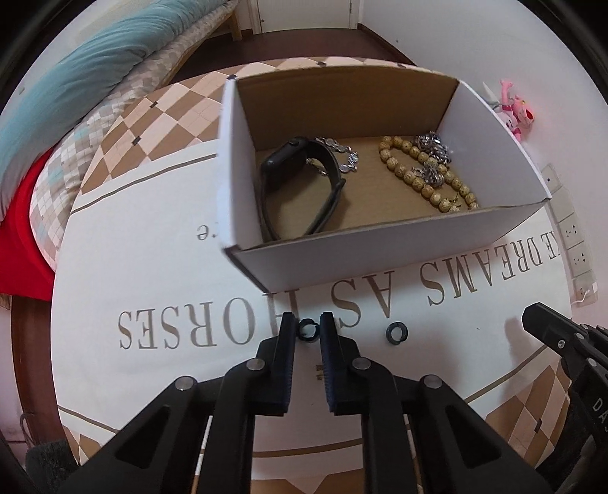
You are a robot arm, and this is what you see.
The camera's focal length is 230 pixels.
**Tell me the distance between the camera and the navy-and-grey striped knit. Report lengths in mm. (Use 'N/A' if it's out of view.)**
N/A

**Locate the black watch and estimate the distance from the camera (mm). (Use 'N/A' if it's out of view.)**
(x=300, y=182), 162 mm

**Distance of the spot at pixel (x=177, y=127) from camera < 300 mm?**
yes

**Do you see a round table anywhere?**
yes

**What is the true 3D distance from the spot at pixel (x=412, y=87) to the spot at pixel (x=271, y=60) in mm?**
233 mm

